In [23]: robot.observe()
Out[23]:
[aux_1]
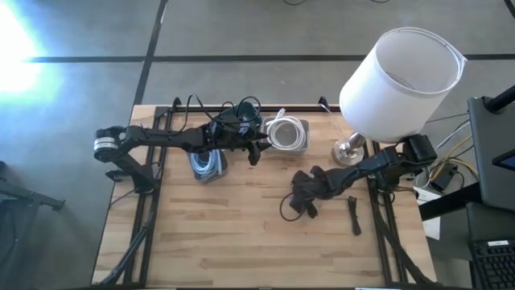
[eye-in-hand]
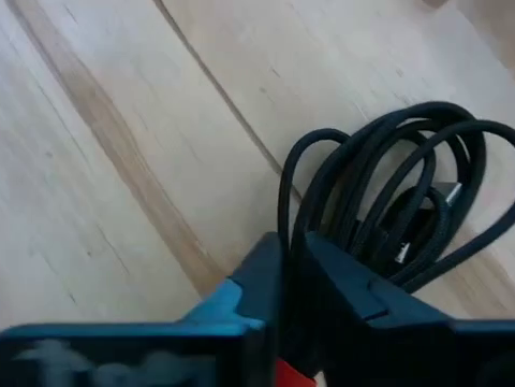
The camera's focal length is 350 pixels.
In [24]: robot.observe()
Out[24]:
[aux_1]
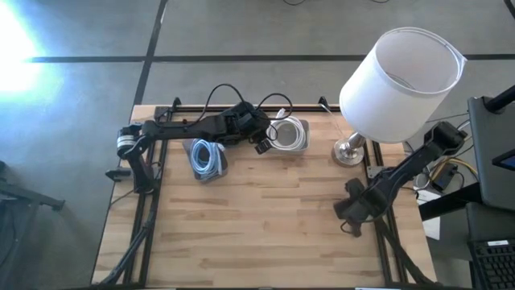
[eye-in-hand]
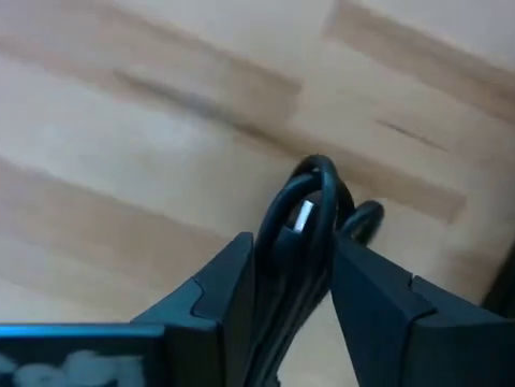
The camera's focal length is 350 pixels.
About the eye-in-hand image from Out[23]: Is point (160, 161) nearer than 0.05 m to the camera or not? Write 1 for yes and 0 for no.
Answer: 0
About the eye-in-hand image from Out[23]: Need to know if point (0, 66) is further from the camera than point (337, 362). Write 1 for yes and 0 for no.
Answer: 1
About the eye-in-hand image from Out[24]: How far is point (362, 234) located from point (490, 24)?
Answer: ~0.076 m
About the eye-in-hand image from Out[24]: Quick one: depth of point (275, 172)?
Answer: ~0.116 m
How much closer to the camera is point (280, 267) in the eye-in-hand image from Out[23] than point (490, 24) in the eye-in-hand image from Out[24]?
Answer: 0.022 m
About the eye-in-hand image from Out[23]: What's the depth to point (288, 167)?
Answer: ~0.112 m
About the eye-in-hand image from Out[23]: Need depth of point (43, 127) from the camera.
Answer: ~0.121 m
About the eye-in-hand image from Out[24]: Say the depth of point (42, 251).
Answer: ~0.124 m
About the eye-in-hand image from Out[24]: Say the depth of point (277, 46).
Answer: ~0.106 m
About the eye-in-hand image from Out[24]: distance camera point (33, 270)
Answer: ~0.126 m
